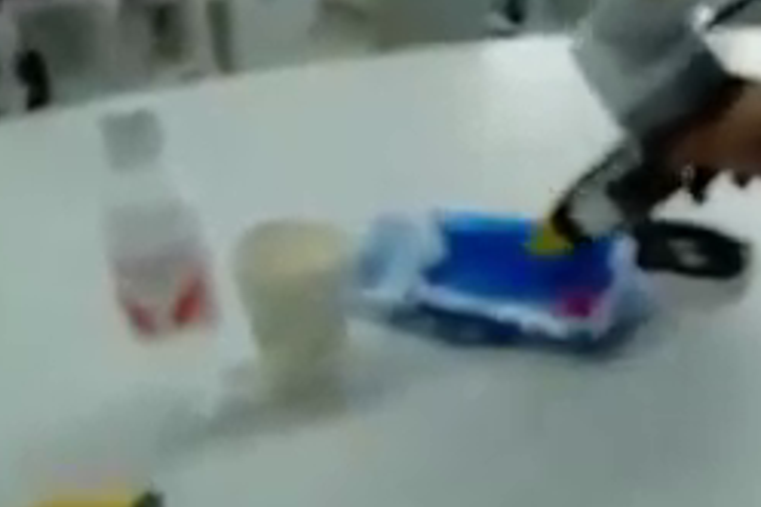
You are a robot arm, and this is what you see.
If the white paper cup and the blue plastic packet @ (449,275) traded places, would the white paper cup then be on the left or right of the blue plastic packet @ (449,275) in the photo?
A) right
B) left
A
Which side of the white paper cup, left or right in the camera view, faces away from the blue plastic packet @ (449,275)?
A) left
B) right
A
